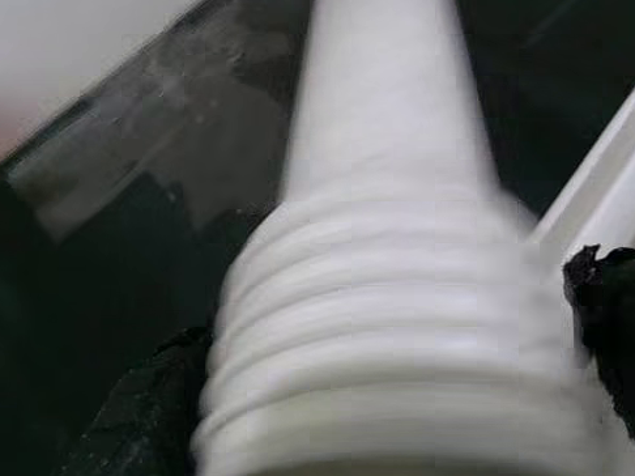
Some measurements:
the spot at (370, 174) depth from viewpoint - 8.3 cm.
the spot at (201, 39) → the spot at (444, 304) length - 19.0 cm.
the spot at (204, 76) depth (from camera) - 20.8 cm.
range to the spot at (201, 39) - 22.0 cm.
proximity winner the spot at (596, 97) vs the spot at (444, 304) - The spot at (444, 304).
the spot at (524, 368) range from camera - 6.3 cm.
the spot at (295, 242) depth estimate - 7.6 cm.
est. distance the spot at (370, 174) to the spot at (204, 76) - 14.4 cm.
